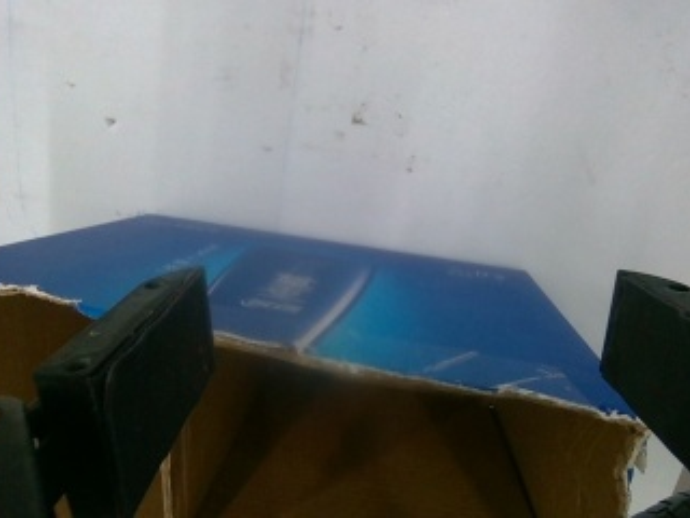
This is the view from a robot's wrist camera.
Question: How far from the camera would you say the box wall located at (367, 357) is, in cm?
Answer: 14.2 cm

Question: How far from the camera would you say the spot at pixel (650, 478) is, in cm?
Answer: 30.8 cm

Question: How far from the camera would you say the spot at pixel (352, 91) is, in cm?
Answer: 27.5 cm

Question: How far from the camera would you say the spot at pixel (555, 452) is, in cm?
Answer: 19.6 cm

Question: How far from the camera would you say the spot at pixel (609, 158) is, in cm?
Answer: 26.6 cm

Question: How far from the camera would you say the spot at pixel (384, 460) is, in cm?
Answer: 24.1 cm

